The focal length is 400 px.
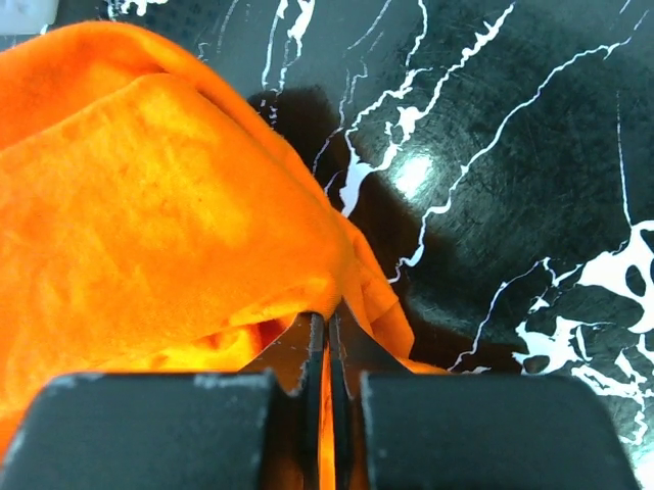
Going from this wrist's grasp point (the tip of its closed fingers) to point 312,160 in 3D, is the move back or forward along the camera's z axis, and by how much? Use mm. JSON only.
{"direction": "forward", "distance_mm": 29}

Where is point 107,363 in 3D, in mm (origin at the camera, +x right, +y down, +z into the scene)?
(-71, 37, 126)

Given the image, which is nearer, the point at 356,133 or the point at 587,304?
the point at 587,304

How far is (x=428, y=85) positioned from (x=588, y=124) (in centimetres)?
5.4

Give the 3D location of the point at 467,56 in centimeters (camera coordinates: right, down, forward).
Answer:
(4.8, -6.7, 13.9)

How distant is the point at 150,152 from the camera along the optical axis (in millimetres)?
130

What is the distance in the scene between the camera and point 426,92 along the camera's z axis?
14.8 cm

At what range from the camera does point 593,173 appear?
0.412ft

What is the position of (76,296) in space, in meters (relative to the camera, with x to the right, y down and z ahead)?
(-0.083, 0.015, 0.129)

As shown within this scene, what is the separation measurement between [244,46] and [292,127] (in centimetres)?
4.7

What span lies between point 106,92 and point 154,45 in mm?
23

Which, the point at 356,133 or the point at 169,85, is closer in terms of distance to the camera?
the point at 169,85

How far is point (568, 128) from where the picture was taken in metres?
0.127

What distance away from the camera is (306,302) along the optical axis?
12.2 cm

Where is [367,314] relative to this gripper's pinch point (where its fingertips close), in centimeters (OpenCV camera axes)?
(1.6, 0.6, 0.6)

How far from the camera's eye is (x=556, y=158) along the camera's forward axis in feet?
0.427

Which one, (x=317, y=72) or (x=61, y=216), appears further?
(x=317, y=72)

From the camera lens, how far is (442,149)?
148 millimetres

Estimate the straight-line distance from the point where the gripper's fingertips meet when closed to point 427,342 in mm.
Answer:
48

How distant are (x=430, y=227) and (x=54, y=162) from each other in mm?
135

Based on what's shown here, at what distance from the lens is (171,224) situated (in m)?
0.128

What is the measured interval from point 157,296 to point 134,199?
3.3cm

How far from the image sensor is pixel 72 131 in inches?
5.22

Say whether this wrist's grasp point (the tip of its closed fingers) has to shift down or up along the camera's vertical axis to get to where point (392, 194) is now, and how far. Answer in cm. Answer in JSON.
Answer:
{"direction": "up", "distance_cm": 4.1}

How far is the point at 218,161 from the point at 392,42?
8.1cm
